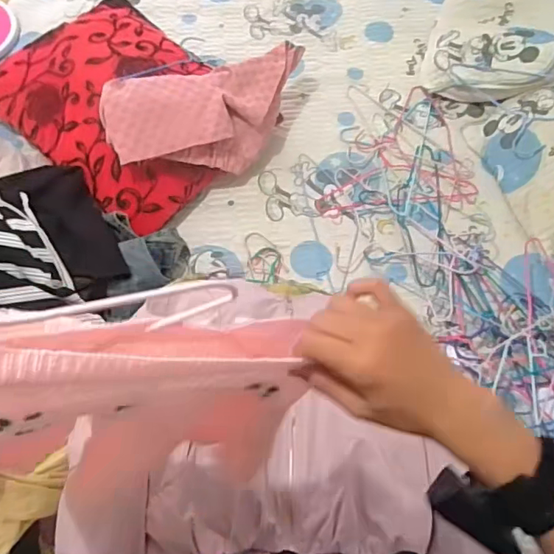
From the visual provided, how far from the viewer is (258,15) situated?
1.379m

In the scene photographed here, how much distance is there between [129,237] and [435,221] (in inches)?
26.12

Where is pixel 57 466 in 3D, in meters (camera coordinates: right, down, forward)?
(-0.328, 0.279, 0.804)

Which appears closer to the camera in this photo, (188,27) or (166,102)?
(166,102)

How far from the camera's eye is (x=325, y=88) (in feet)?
4.252

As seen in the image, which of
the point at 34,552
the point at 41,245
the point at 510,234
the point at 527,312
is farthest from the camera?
the point at 510,234

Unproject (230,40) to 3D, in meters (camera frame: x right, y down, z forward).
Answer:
(-0.126, -0.639, 1.343)

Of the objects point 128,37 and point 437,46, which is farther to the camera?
point 437,46

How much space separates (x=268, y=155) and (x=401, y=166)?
31.5cm

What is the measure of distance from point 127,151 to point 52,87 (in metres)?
0.263

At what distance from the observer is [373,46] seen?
53.03 inches

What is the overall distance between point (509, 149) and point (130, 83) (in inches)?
33.40

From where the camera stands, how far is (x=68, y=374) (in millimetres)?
298

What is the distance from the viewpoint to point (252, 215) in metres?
1.157

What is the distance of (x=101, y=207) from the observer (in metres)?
1.072

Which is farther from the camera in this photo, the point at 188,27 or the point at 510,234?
the point at 188,27

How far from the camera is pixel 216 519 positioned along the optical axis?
793 millimetres

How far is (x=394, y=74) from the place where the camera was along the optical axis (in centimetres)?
130.8

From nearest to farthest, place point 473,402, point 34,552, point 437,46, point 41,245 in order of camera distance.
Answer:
point 473,402
point 34,552
point 41,245
point 437,46

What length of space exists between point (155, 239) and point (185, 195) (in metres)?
0.140

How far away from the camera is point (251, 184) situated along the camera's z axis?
3.883 feet

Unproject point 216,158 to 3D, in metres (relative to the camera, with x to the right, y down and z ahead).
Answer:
(-0.129, -0.257, 1.094)

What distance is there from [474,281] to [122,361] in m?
0.909
